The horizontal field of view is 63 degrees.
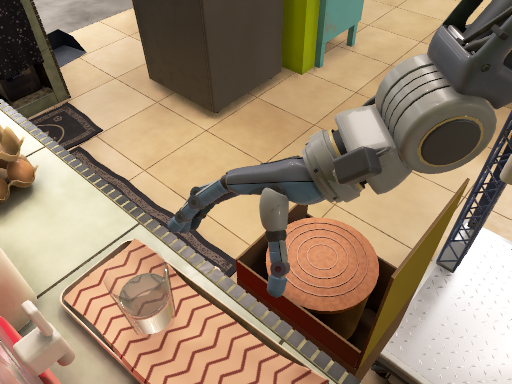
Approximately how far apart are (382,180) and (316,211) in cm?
141.2

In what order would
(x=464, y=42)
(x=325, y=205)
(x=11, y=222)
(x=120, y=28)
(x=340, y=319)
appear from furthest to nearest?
(x=120, y=28) > (x=325, y=205) > (x=340, y=319) > (x=11, y=222) > (x=464, y=42)

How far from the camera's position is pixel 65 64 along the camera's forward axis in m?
2.620

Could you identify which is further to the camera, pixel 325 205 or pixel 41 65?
pixel 41 65

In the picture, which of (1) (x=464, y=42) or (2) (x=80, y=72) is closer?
(1) (x=464, y=42)

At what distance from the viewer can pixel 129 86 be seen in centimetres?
243.5

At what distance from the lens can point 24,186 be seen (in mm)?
716

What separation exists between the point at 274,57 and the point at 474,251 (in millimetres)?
1477

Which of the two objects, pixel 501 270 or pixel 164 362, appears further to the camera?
pixel 501 270

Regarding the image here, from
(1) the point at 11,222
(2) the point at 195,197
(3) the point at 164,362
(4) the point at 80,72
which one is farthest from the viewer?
(4) the point at 80,72

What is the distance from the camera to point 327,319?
0.796 meters

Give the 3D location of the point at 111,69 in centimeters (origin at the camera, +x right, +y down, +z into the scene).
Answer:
(-88.3, -74.8, 257.1)

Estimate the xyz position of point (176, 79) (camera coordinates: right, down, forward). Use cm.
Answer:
(-42.2, -59.7, 223.3)

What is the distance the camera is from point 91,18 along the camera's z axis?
3088 millimetres

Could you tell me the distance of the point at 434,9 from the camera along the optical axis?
10.129 feet

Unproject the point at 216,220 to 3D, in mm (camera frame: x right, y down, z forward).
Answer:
(-161, 116, 1715)

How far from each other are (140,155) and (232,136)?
454mm

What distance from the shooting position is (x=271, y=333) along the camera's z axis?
0.540 m

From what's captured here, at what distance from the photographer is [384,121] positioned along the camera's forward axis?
0.342 metres

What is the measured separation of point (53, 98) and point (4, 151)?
1790mm

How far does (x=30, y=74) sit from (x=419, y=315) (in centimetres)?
217.4

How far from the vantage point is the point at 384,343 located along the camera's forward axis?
0.916 meters

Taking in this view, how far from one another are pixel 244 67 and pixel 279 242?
6.377ft
